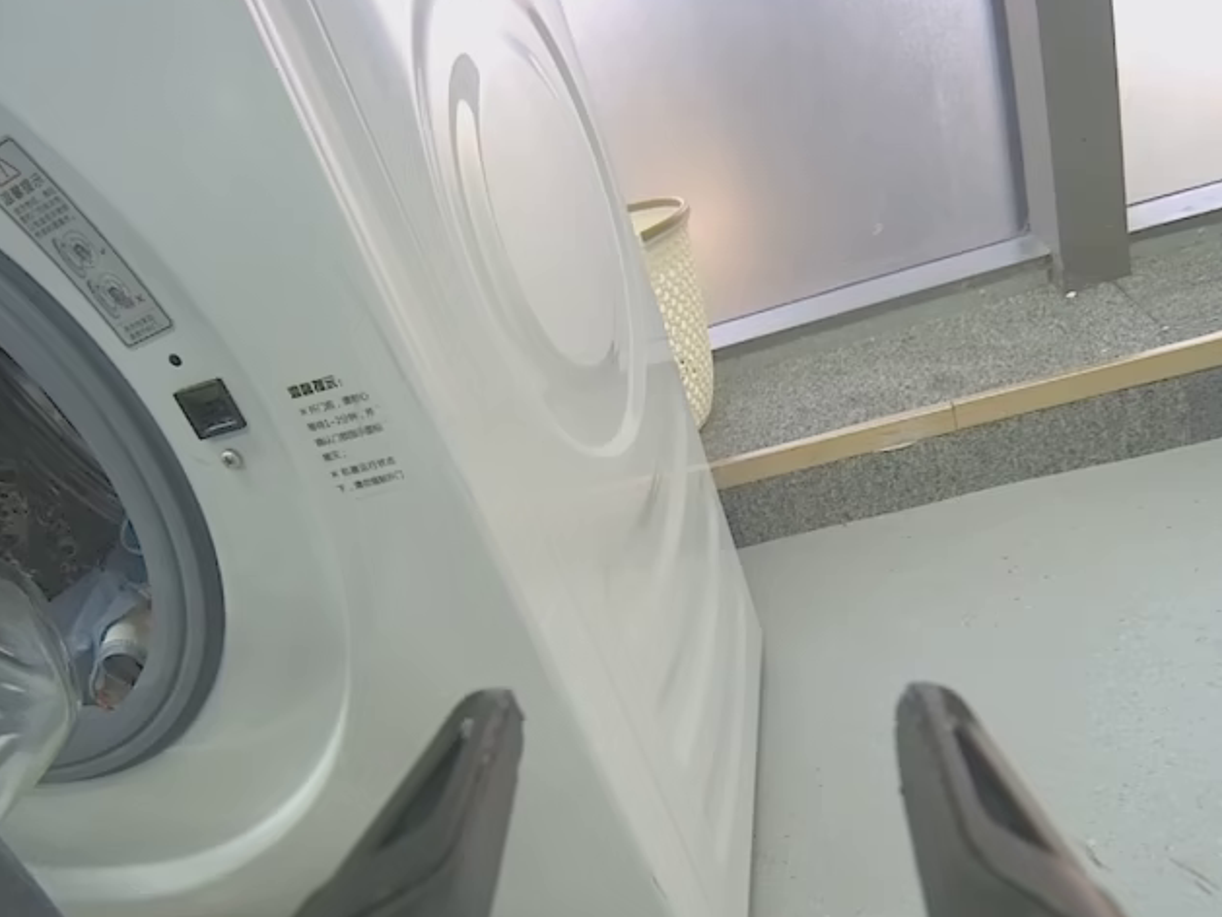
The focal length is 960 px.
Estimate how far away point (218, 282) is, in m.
0.330
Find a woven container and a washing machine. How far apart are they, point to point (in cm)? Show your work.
Woven container: at (675, 253), depth ~ 94.4 cm
Washing machine: at (68, 195), depth ~ 32.5 cm
Difference across the image ~ 26.4 cm
Depth difference = 94.4 - 32.5 = 61.9 cm
Distance = sqrt(difference across the image**2 + depth difference**2) = sqrt(26.4**2 + 61.9**2) = 67.3 cm
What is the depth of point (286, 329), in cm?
33.7
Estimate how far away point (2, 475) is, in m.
0.696
